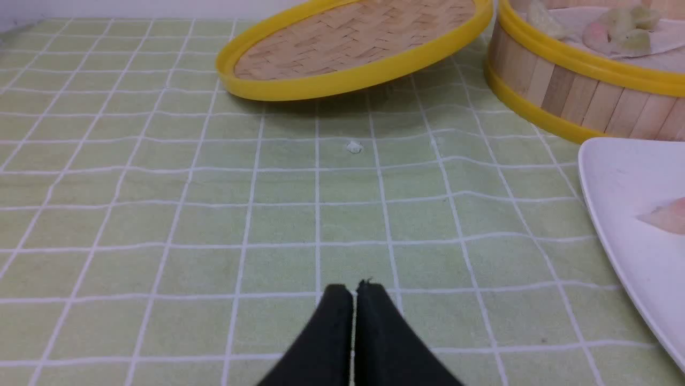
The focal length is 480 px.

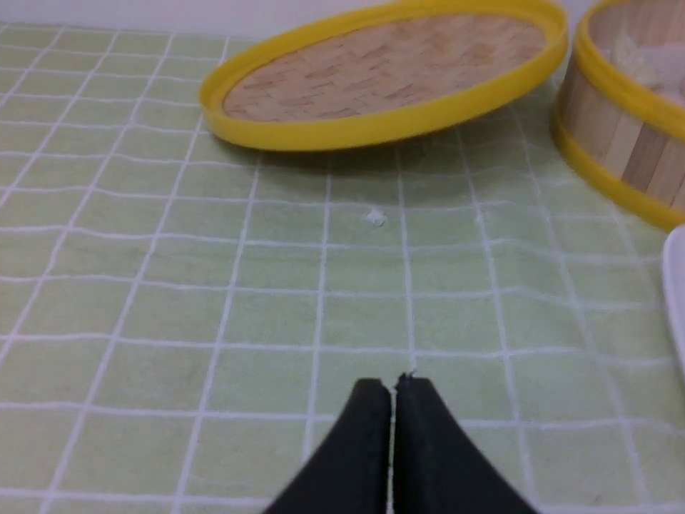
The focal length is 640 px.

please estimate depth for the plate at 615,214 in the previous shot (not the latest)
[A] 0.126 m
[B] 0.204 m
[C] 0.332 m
C
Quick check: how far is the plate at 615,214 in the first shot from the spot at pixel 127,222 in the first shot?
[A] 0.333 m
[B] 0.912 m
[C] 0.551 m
A
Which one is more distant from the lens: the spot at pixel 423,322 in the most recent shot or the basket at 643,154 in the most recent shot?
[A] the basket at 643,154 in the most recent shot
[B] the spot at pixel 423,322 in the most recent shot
A
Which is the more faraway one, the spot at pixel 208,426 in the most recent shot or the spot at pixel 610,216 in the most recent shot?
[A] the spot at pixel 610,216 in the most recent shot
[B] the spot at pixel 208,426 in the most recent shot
A
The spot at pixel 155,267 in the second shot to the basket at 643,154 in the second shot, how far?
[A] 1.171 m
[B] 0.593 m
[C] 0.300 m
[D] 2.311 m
C
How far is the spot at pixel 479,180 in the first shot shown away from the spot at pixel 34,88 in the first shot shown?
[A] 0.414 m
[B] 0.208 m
A
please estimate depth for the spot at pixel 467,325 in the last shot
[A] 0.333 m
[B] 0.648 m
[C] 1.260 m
A
